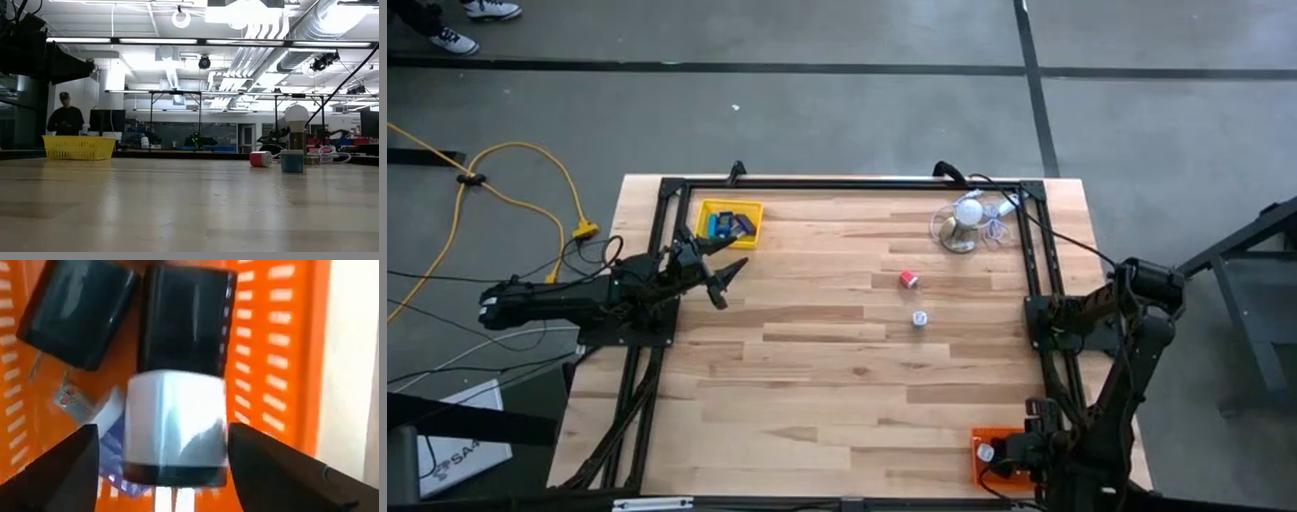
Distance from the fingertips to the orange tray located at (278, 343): 4.6 cm.
